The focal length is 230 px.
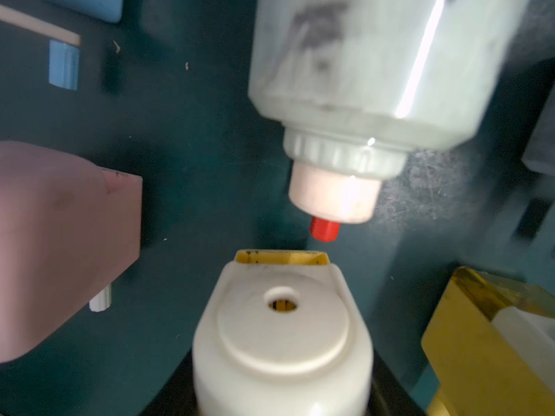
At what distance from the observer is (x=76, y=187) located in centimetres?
9.3

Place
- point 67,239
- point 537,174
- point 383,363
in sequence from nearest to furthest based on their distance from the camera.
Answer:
point 383,363 → point 67,239 → point 537,174

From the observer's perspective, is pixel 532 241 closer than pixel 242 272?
No

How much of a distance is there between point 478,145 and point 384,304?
10.1 cm

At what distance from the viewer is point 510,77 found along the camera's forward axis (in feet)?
0.352

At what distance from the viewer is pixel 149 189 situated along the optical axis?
0.470 ft

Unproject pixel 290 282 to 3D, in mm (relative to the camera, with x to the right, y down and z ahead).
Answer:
(4, 22, 76)

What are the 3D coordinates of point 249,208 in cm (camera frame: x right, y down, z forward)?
(-1.6, 0.0, 14.0)

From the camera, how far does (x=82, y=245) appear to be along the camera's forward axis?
0.102 m

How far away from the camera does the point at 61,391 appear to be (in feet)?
0.680

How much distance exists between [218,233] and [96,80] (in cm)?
10.3

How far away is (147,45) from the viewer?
0.119 m

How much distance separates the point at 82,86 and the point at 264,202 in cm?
11.8

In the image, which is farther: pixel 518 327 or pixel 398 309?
pixel 398 309

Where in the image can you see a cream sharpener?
[282, 334]

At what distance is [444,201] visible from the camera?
128mm

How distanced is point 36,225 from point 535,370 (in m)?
0.185

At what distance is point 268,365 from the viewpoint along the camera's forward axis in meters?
0.056
